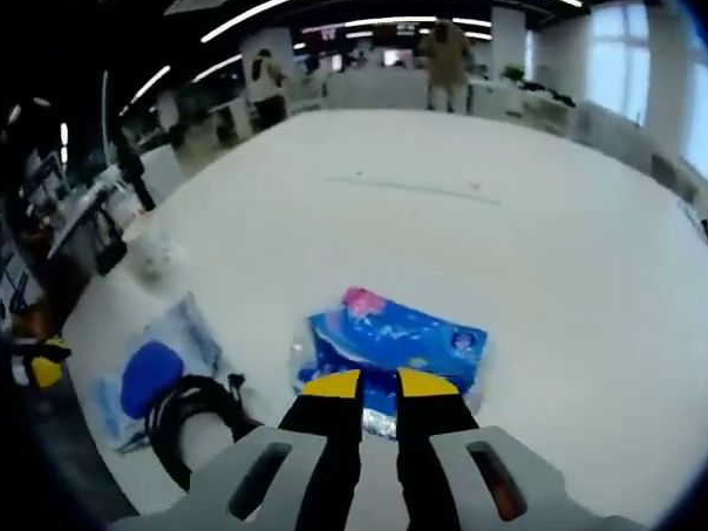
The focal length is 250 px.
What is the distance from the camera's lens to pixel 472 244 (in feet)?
0.857

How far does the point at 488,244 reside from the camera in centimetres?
25.9

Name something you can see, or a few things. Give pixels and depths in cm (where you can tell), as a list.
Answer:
- wipes pack (148, 378)
- blue packet (394, 337): 18.9 cm

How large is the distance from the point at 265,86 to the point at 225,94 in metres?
1.274

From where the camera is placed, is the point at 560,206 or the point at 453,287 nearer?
the point at 453,287

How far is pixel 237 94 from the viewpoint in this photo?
3.010 m

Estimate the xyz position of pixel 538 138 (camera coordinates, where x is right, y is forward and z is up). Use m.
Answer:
(0.574, 0.545, 0.399)

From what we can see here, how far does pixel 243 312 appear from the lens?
23.5 cm

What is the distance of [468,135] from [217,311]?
66.3 cm

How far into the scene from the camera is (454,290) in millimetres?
223

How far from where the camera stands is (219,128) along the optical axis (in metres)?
3.362

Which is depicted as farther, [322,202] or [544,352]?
[322,202]

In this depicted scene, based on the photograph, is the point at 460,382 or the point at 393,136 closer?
the point at 460,382

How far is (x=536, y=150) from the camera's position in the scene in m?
0.467

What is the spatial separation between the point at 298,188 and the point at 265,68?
3231 millimetres

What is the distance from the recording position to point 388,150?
0.477 metres

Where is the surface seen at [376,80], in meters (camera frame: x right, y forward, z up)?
(0.081, 0.824, 0.771)

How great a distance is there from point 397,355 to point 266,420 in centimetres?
11.6
